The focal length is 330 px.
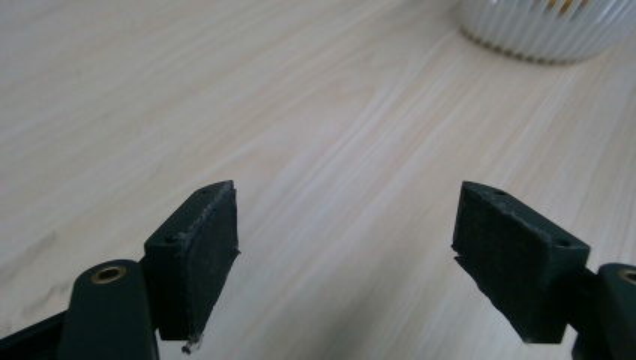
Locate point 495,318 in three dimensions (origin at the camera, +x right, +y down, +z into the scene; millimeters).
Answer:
(74, 58, 134)

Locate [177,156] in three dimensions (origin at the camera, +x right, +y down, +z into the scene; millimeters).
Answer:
(-77, -13, 179)

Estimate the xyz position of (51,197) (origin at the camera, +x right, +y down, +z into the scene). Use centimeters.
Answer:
(-13.5, 0.9, 16.4)

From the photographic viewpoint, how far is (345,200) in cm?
16.5

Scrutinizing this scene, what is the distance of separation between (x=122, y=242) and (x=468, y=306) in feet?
0.517

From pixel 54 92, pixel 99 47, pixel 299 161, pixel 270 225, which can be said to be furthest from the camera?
pixel 99 47

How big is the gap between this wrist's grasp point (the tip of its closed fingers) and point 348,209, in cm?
4.9

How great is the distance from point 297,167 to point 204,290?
0.347 feet

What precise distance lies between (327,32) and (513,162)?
0.160 meters

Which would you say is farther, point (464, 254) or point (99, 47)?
point (99, 47)

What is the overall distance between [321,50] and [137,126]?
0.133 metres

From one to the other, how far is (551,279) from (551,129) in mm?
163

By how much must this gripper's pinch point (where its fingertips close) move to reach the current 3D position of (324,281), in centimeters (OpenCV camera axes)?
(-0.7, 3.7, 2.9)

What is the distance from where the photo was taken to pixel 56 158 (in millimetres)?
178

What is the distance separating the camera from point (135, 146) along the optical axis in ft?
0.601

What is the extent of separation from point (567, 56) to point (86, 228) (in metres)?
0.306

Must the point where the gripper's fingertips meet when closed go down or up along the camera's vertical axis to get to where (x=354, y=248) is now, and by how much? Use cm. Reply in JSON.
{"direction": "down", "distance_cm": 2.4}

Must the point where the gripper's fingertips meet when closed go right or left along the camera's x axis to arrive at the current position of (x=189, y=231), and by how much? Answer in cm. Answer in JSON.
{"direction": "left", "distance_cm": 3.7}

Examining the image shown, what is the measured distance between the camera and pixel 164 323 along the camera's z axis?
0.071m

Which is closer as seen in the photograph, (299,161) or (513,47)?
(299,161)

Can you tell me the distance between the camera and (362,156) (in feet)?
0.592

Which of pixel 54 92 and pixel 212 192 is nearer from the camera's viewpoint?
pixel 212 192

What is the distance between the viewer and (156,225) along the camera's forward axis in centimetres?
15.5

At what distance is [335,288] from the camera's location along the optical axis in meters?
0.140

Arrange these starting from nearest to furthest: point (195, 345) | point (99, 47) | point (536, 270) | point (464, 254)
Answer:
point (536, 270)
point (464, 254)
point (195, 345)
point (99, 47)

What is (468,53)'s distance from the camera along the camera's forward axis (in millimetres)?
235

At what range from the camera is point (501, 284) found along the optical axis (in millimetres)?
81
